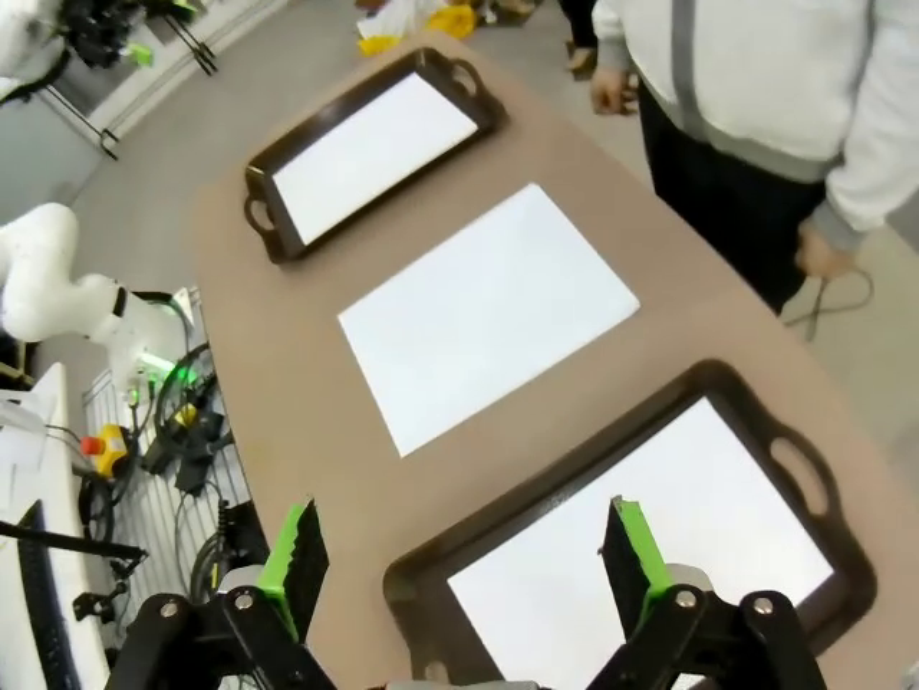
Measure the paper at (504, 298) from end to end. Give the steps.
Actual size ≈ 29.6 cm
Edge pixels: (369, 387), (588, 244)
Apparent size = √((588 − 369)² + (387 − 244)²) = 262 px
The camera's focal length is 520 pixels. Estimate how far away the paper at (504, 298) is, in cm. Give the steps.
Depth = focal length × actual size / apparent size = 520 × 29.6 / 262 = 58.7 cm
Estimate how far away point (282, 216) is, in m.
0.748
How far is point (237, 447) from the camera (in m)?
0.619
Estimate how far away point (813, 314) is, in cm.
125.9
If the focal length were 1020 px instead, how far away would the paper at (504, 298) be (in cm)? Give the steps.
Depth = focal length × actual size / apparent size = 1020 × 29.6 / 262 = 115.2 cm
